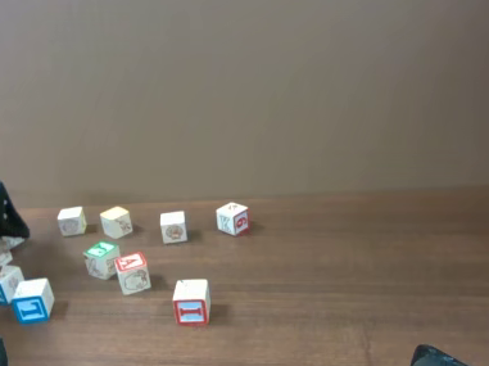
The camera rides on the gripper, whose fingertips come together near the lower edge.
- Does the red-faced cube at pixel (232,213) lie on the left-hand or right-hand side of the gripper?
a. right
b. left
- a.
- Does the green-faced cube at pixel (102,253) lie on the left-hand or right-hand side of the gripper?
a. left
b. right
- a.
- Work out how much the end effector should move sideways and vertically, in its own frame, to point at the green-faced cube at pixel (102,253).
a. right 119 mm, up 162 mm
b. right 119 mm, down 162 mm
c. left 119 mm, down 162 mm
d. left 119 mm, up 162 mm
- c.
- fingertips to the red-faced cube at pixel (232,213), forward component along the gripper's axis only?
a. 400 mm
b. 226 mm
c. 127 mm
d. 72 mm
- a.
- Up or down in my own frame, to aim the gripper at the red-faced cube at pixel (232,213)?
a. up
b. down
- b.
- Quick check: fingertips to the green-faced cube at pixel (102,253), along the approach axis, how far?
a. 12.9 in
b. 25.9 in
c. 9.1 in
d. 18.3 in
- a.
